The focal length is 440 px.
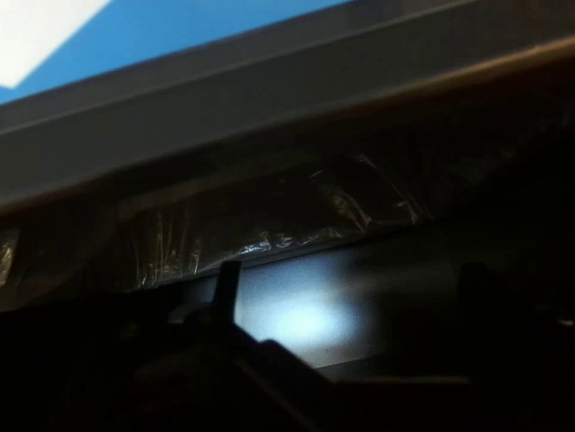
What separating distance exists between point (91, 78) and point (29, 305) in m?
0.301

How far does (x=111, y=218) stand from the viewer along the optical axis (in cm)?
45.0

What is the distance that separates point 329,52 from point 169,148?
0.042 metres

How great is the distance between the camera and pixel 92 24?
0.105 meters

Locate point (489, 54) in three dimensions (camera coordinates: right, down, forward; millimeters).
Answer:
(42, -34, 95)

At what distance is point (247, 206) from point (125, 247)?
141mm

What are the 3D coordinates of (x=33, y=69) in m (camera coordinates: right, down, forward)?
(-0.062, -0.036, 0.105)

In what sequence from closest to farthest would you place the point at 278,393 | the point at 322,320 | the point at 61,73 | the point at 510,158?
the point at 278,393 < the point at 61,73 < the point at 510,158 < the point at 322,320

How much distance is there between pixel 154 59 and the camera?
102 millimetres

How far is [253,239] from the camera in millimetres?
494

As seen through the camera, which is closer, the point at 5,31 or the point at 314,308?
the point at 5,31

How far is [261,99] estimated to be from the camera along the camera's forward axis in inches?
3.87

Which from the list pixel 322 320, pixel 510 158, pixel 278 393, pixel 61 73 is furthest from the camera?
pixel 322 320

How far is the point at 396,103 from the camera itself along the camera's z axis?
9.9 cm

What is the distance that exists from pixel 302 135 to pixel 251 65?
0.019 meters

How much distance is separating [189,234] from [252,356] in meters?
0.424

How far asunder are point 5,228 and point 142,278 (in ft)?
1.311

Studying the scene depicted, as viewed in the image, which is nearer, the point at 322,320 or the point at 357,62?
the point at 357,62

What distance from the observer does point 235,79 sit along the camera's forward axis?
3.92 inches

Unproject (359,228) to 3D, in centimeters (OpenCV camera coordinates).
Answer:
(7.9, 1.4, 48.5)

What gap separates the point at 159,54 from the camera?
0.335ft

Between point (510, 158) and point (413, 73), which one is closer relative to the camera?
point (413, 73)

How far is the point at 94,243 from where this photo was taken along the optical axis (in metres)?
0.407
